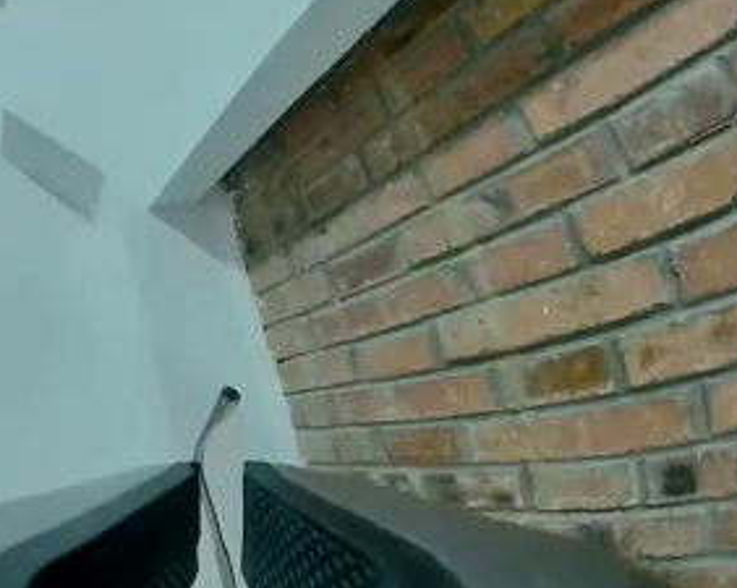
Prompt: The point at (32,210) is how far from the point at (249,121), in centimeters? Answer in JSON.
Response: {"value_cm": 40.1}

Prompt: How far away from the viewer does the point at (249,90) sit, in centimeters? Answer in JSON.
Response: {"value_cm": 40.8}

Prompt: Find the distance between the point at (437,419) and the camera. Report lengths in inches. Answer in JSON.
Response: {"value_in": 19.1}

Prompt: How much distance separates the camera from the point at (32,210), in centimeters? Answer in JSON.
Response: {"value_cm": 47.6}

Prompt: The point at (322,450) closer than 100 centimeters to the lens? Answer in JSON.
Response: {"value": true}

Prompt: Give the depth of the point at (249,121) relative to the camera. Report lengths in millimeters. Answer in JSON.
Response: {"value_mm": 474}

